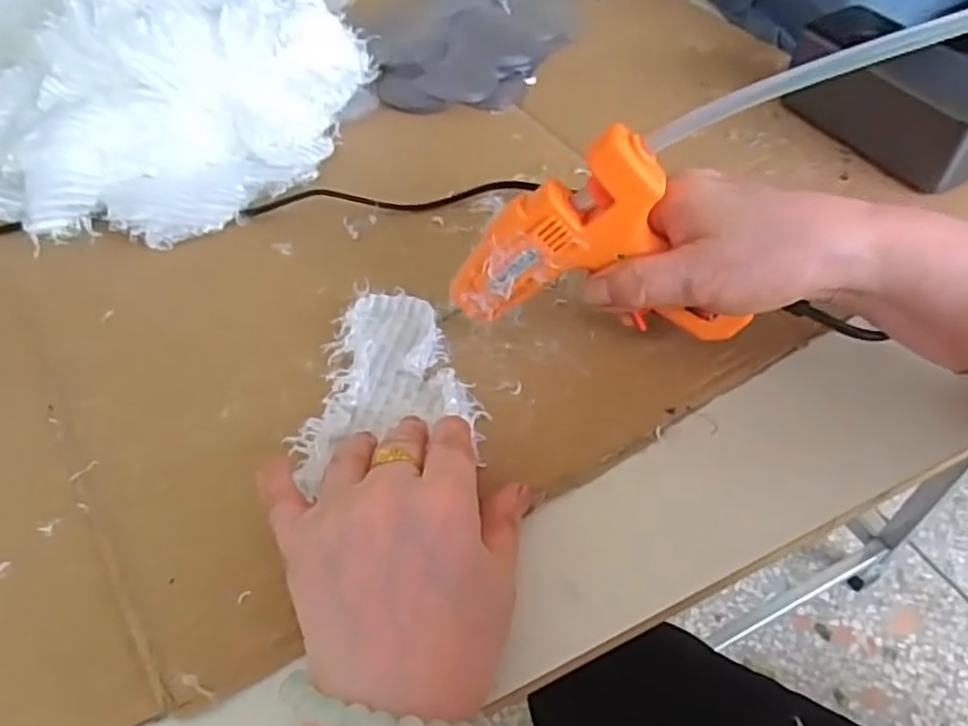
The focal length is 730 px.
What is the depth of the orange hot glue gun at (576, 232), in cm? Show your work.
Edges: (467, 316), (752, 316)
True size ≈ 12.8 cm
Size in the image = 752 - 467 = 285 px
Distance from the camera = focal length · true size / size in the image = 730 · 12.8 / 285 = 32.8 cm
